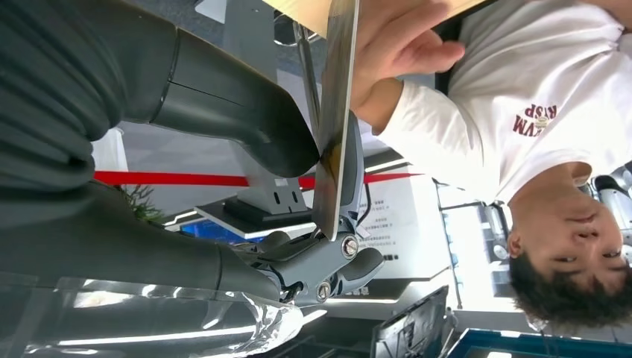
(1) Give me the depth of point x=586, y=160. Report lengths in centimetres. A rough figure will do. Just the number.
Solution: 70
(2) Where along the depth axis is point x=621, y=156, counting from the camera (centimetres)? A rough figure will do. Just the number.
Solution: 71
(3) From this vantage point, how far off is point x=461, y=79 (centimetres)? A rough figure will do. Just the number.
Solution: 74
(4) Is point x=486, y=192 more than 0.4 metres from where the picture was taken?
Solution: yes
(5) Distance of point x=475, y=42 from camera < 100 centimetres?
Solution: yes
